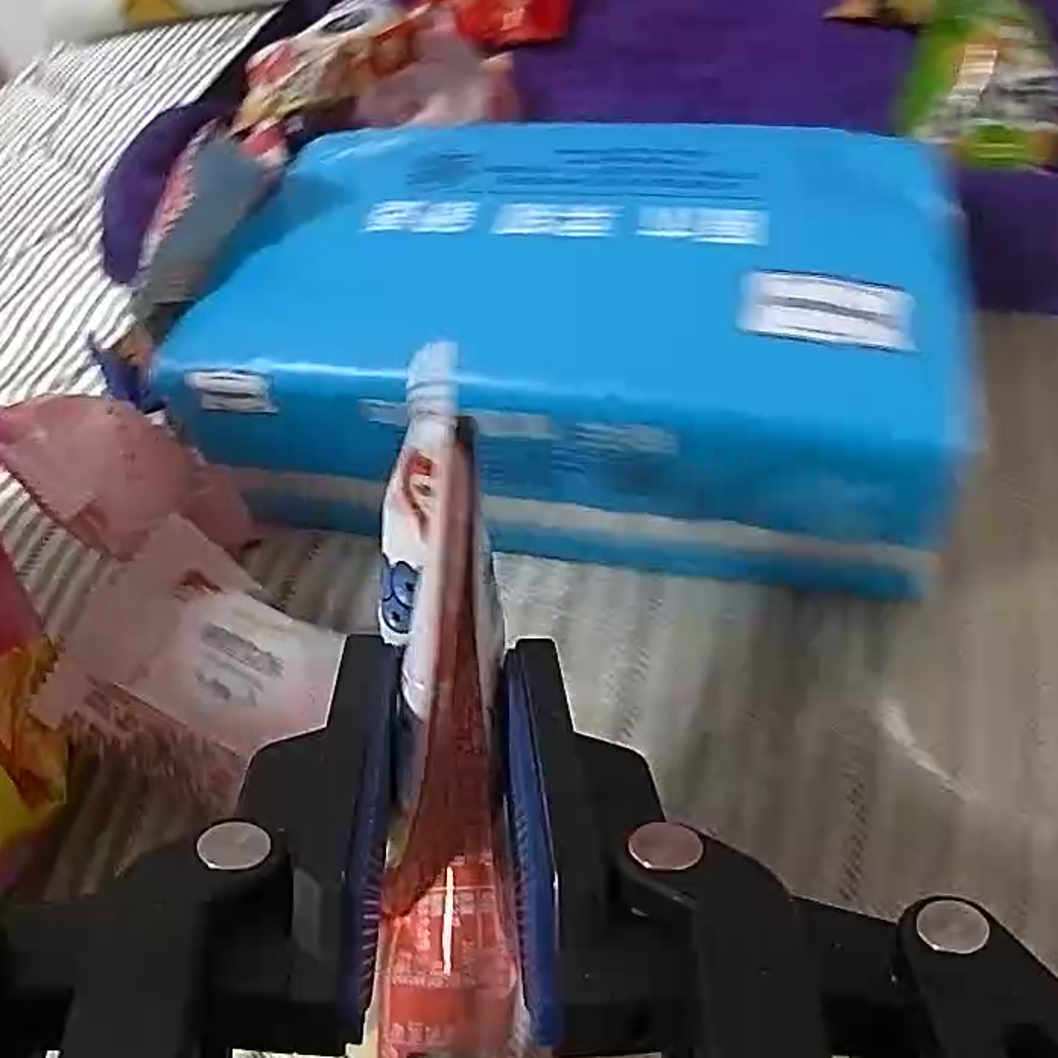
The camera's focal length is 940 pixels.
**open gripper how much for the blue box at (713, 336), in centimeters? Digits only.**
9.2

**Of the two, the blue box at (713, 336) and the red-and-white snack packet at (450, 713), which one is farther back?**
blue box

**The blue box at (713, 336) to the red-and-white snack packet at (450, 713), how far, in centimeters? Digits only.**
7.7

